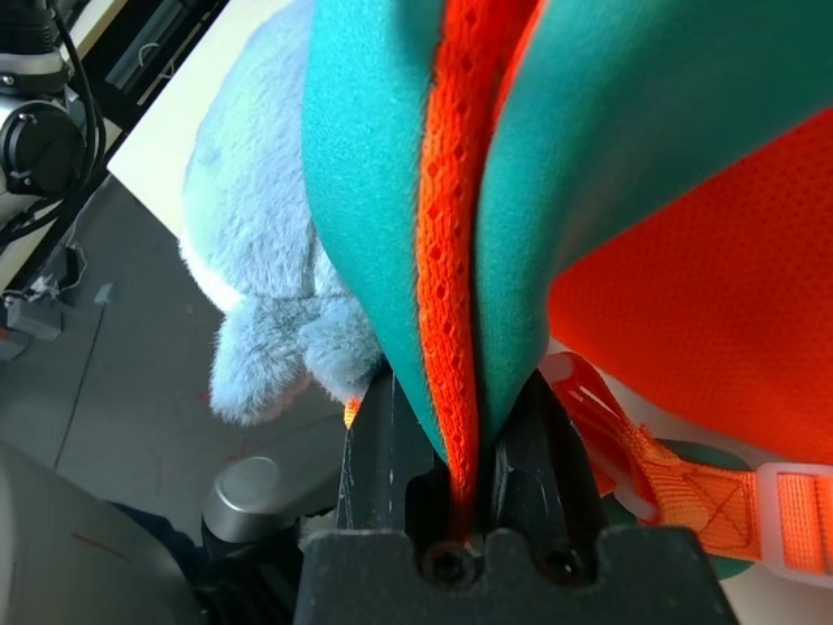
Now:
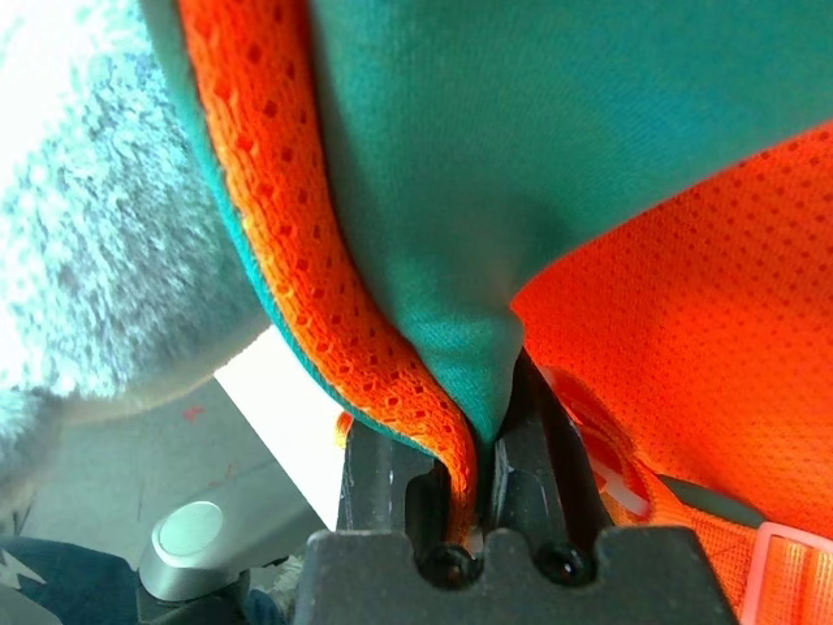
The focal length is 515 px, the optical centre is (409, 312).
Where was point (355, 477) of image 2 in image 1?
on the gripper
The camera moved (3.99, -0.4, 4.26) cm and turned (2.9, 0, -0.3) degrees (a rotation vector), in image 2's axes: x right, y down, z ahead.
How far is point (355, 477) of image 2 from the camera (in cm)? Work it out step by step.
Same point in image 1: it moves with the camera, so can't triangulate
Estimated depth: about 8.2 cm
